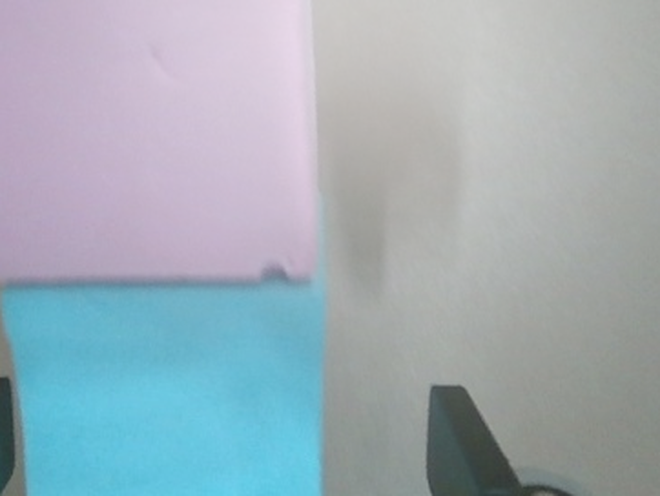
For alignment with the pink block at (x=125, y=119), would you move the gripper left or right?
left

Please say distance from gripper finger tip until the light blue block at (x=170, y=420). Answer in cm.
3.1

